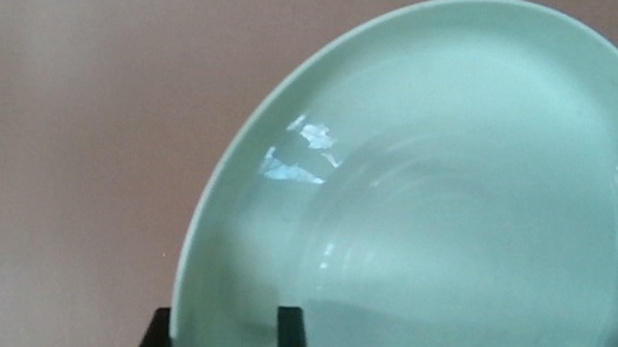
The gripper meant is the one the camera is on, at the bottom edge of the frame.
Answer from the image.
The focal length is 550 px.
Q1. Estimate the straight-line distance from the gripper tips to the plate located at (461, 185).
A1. 8.5 cm

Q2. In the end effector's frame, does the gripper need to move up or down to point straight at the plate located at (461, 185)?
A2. up

